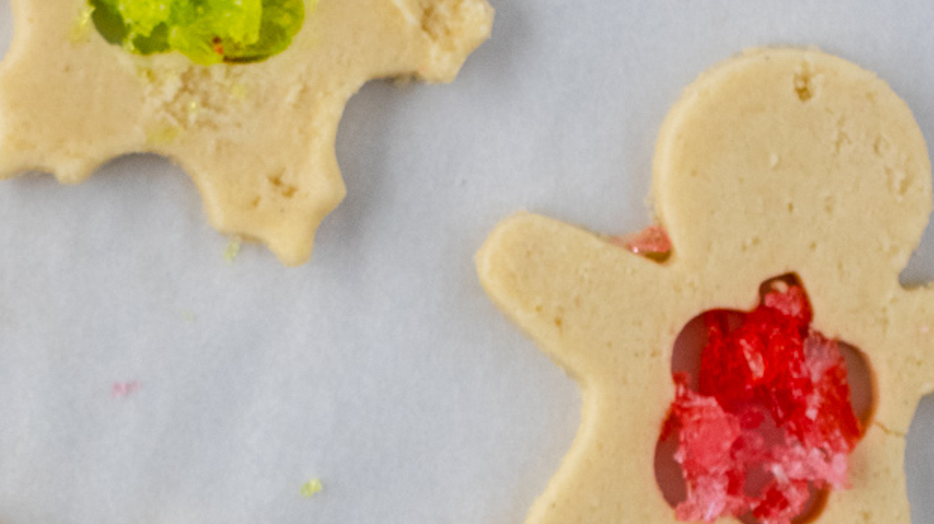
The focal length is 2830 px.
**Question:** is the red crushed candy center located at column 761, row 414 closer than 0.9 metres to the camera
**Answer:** Yes

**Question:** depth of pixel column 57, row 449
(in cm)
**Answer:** It's about 36.5 centimetres away.

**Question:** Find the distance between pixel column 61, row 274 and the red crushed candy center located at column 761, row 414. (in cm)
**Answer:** The distance is about 9.2 centimetres.

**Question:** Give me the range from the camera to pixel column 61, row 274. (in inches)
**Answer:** It's roughly 14.4 inches from the lens.

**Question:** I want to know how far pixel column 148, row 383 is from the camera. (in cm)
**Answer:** Looks like 36.6 centimetres.

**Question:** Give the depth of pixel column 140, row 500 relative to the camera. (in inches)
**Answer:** Depth: 14.4 inches.

